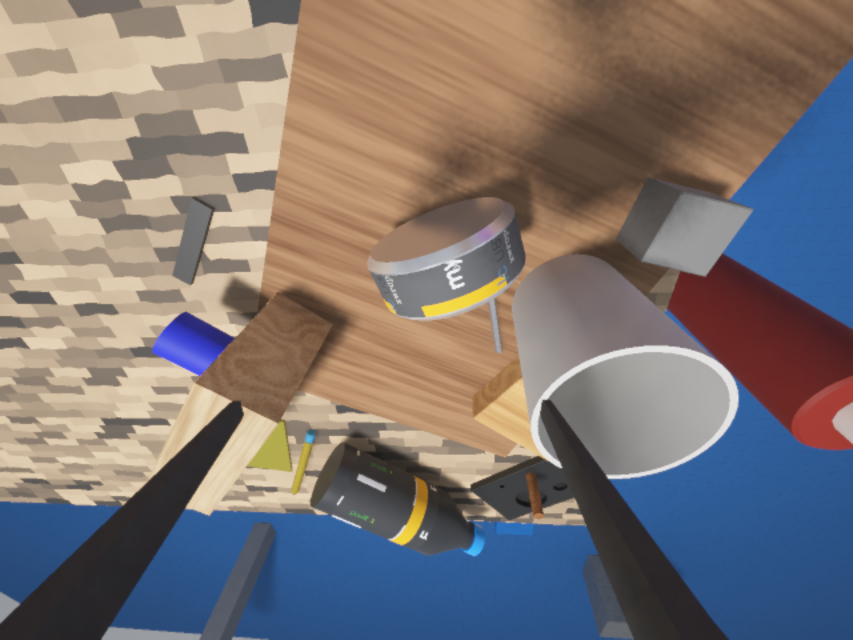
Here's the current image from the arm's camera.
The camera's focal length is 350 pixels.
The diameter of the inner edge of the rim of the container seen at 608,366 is 8.3 cm.
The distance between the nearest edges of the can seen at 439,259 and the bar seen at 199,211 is 12.0 cm.
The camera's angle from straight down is 33°.
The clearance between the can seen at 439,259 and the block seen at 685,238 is 6.6 cm.
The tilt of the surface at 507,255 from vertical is 39°.
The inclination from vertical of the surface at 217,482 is 90°.
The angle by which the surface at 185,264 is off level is 0°.
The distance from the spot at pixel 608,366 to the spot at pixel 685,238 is 9.5 cm.
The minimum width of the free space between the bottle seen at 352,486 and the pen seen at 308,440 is 1.9 cm.
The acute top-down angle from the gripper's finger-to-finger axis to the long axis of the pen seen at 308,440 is 70°.
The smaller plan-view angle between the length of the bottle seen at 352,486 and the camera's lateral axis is 35°.
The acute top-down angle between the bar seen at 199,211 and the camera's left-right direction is 57°.
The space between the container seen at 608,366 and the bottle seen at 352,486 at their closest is 19.0 cm.
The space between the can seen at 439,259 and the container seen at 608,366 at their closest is 2.8 cm.
